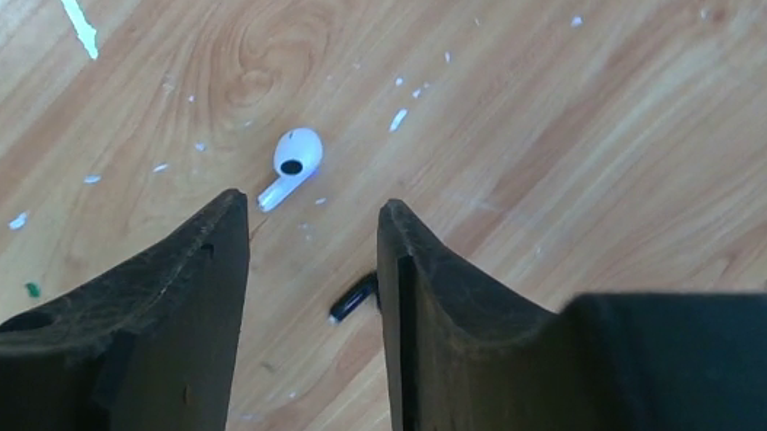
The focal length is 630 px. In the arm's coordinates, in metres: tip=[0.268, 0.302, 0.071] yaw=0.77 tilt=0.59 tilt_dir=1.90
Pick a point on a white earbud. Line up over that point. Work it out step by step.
White earbud: at (301, 150)
Spot straight below the gripper: (269, 131)
Gap right in the image ≈ 0.011 m
Gap up in the image ≈ -0.008 m
Image right, in the arm's axes = (cos(yaw), sin(yaw)) = (cos(0.77), sin(0.77)) = (0.718, 0.696)
Image up, in the arm's axes = (-sin(yaw), cos(yaw)) = (-0.696, 0.718)
Move = gap right * image right + gap up * image up = 0.011 * (0.718, 0.696) + (-0.008) * (-0.696, 0.718) = (0.013, 0.002) m
Target = tip + move = (0.268, 0.302) + (0.013, 0.002) = (0.281, 0.304) m
Length of the move = sqrt(0.013^2 + 0.002^2) = 0.013 m
Lined up already (within 0.02 m)? 0.013 < 0.02, so yes
